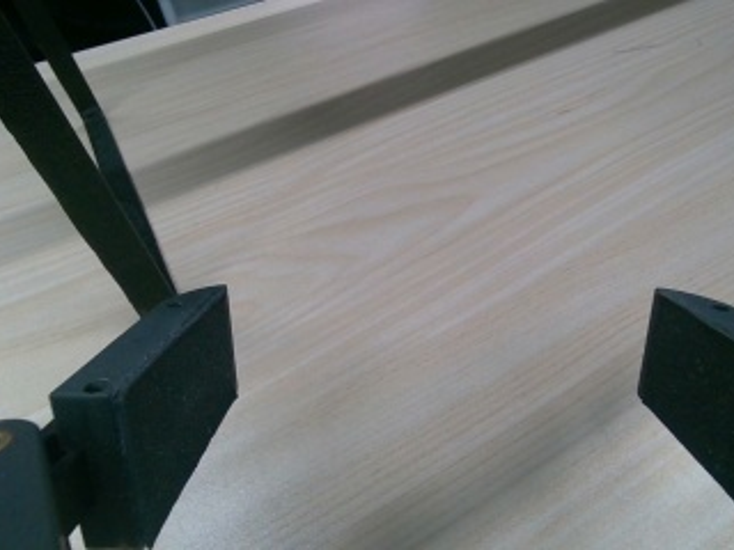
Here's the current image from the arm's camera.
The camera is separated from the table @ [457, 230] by 9.1 inches.
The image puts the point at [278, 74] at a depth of 13.7 inches.
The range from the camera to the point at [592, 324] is 7.3 inches.
